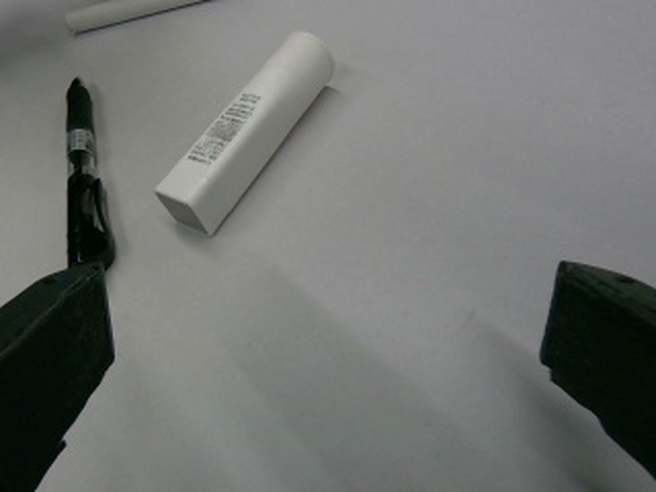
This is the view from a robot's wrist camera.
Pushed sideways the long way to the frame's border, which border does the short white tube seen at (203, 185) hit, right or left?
Right

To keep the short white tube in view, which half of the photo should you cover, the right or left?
Right

